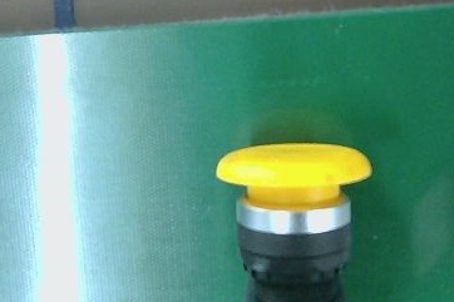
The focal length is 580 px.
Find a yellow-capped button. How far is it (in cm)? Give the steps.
Position in the image: (294, 174)
Opposite edges: (218, 176), (366, 176)
Apparent size = 366 − 218 = 148 px
Real size ≈ 3.8 cm
Depth = focal length × real size / apparent size = 580 × 3.8 / 148 = 14.9 cm
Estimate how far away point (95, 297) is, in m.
0.179
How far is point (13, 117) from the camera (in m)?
0.177
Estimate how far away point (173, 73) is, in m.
0.171
